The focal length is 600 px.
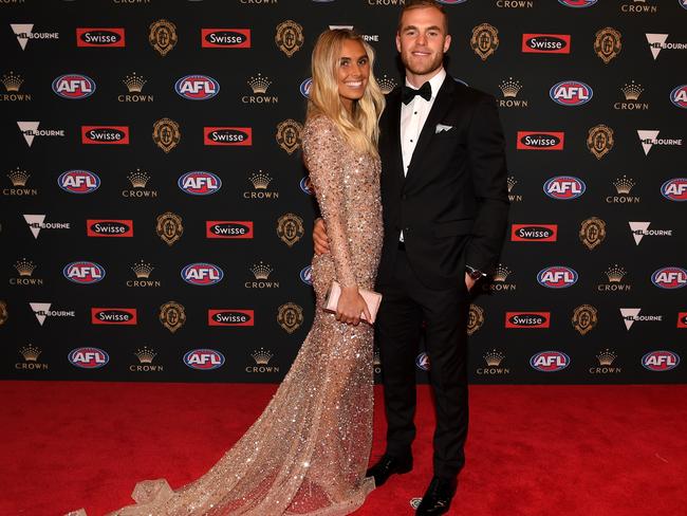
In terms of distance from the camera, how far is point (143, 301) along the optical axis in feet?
12.9

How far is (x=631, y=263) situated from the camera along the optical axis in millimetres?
3881

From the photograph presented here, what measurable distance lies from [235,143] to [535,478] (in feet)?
8.27

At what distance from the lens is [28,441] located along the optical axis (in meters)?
3.15

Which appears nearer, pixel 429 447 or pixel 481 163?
pixel 481 163

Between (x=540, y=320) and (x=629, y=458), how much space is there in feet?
3.61

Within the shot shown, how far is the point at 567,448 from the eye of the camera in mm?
3133

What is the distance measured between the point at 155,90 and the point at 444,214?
2154 millimetres

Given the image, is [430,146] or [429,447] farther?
[429,447]

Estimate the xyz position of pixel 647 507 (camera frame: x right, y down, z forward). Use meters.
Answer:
(1.32, 1.08, 2.61)

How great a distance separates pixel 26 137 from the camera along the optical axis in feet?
12.3

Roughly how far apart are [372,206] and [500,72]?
5.43 feet

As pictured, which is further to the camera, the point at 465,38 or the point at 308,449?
the point at 465,38

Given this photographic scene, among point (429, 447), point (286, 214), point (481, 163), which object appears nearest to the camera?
point (481, 163)

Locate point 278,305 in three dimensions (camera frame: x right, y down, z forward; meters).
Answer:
(-0.43, 0.31, 3.94)

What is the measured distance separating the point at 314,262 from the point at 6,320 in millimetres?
2464

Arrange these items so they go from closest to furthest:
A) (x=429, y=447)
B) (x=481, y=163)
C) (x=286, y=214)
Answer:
(x=481, y=163)
(x=429, y=447)
(x=286, y=214)

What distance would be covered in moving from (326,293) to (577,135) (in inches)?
82.3

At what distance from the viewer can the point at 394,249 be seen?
2564 mm

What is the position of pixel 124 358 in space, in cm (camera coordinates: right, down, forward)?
(-146, 67, 400)

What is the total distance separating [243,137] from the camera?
3.73m

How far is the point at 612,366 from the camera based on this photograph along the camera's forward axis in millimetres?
4016

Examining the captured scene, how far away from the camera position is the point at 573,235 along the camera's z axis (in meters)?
3.83
